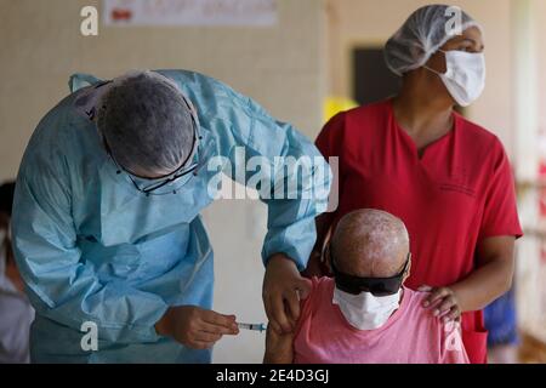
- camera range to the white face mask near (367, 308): 255 cm.
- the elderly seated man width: 37 cm.
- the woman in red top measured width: 46 cm.
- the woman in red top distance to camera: 281 cm.
